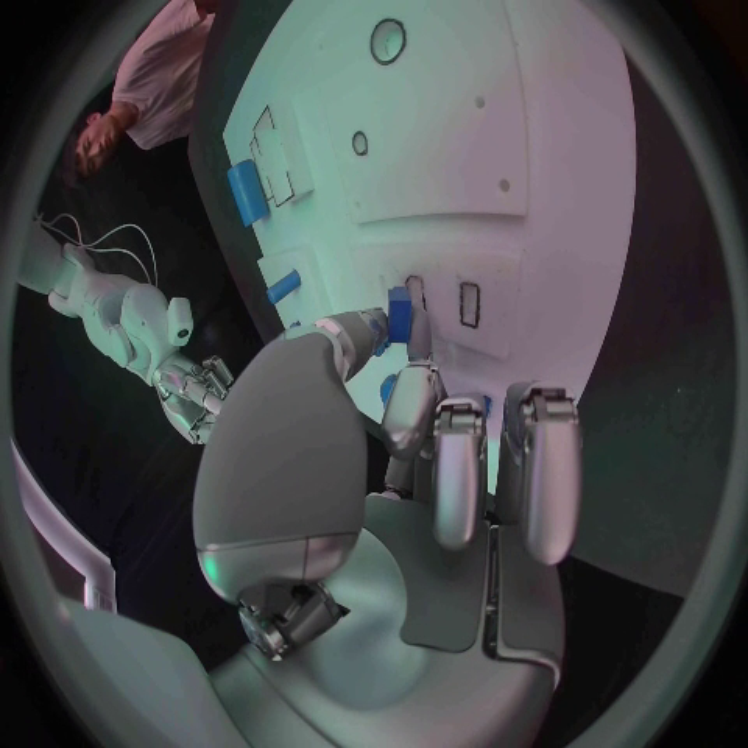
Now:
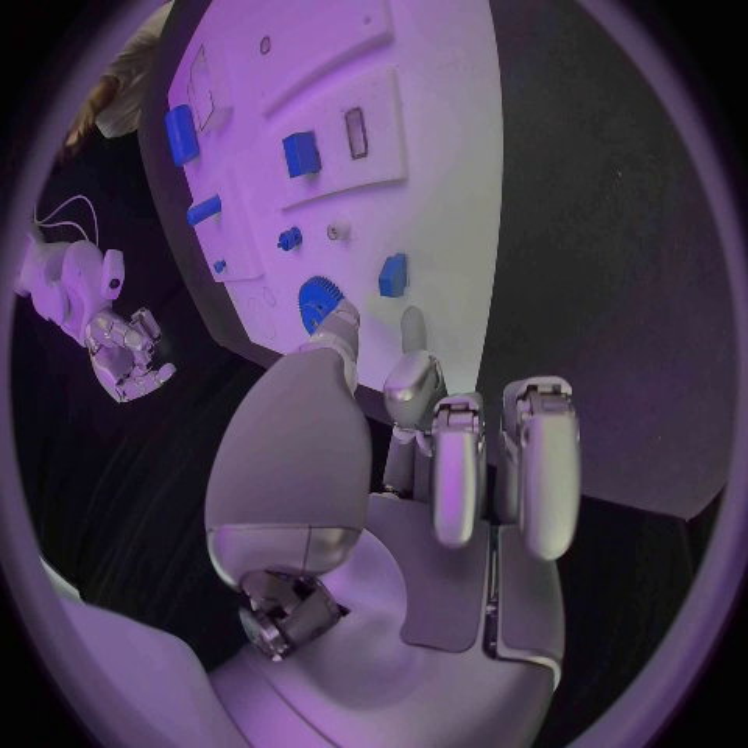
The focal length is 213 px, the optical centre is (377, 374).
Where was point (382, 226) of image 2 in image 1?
[476, 375]
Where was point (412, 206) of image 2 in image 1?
[506, 374]
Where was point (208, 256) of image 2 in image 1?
[278, 306]
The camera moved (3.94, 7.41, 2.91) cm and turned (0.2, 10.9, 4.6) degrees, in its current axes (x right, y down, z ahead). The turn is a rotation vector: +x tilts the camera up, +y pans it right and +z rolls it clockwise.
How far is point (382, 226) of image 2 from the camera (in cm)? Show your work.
Match in image 1: (476, 375)
Lens distortion: too large to triangulate
Depth ≈ 12.7 cm
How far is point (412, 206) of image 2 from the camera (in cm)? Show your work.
Match in image 1: (506, 374)
Lens distortion: too large to triangulate
Depth ≈ 11.0 cm
